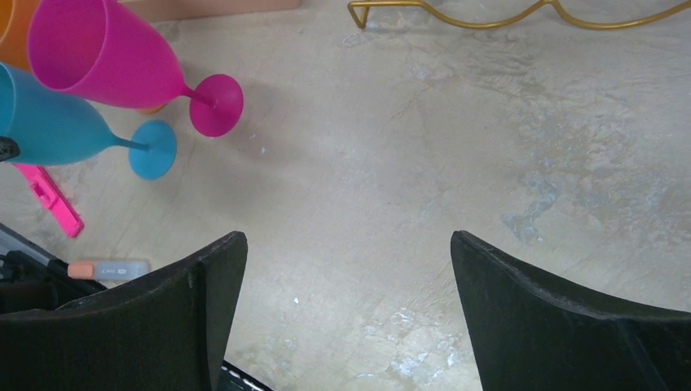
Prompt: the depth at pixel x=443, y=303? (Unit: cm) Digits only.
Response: 32.3

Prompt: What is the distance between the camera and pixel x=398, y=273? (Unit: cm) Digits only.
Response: 33.8

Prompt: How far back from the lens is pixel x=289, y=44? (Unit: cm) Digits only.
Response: 39.0

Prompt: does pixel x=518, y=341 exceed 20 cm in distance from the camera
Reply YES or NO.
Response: NO.

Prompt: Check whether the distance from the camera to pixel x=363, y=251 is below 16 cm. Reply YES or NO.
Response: NO.

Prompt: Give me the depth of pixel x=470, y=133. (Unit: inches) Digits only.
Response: 12.9

